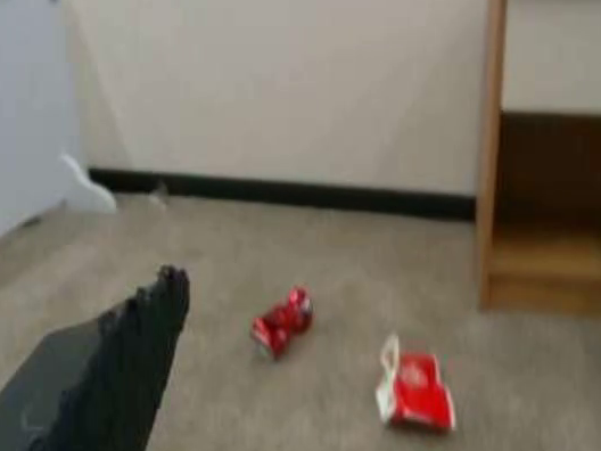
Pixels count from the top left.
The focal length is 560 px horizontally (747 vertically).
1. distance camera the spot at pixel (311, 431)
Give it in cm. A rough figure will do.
76 centimeters
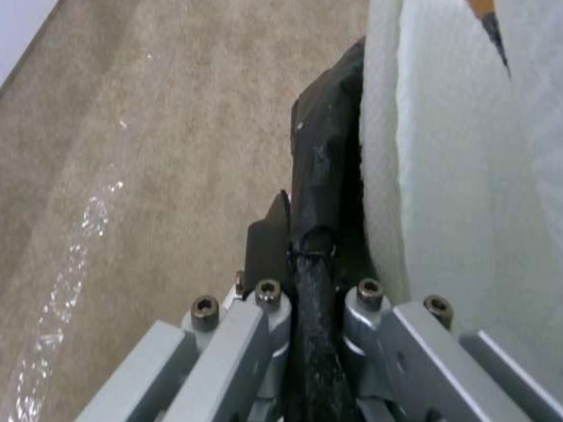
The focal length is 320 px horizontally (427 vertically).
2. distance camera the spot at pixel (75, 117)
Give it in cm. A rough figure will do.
58 centimeters
